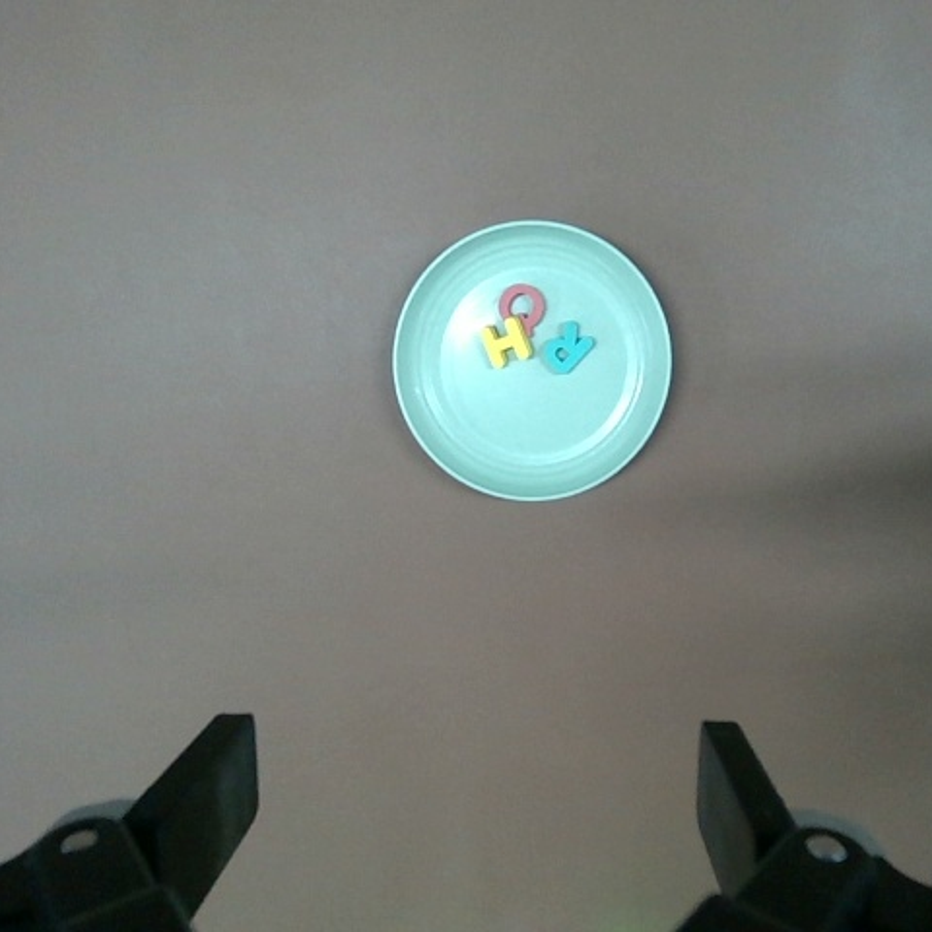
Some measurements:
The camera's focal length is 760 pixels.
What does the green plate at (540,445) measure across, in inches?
7.9 inches
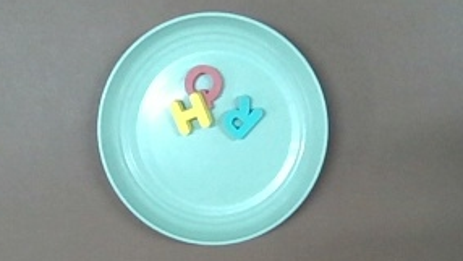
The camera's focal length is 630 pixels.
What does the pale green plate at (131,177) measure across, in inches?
7.9 inches
